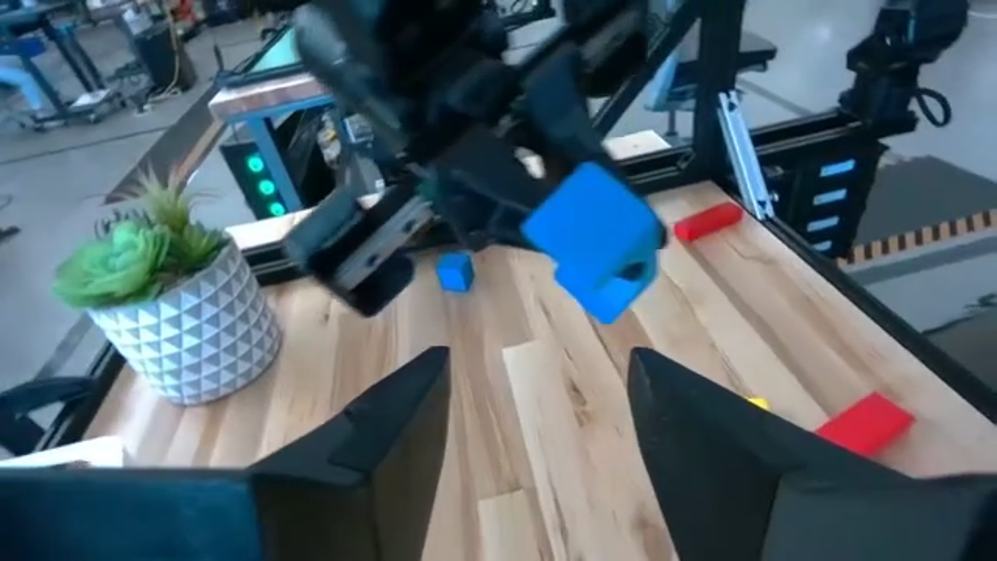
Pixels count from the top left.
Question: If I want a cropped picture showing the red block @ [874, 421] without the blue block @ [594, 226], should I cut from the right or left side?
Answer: Left

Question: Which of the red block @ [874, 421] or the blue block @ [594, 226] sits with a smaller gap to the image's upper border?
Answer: The blue block

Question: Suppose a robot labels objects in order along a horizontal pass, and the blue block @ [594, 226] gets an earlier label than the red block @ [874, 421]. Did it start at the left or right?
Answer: Left

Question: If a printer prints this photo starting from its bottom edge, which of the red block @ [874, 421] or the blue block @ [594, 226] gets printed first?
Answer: The red block

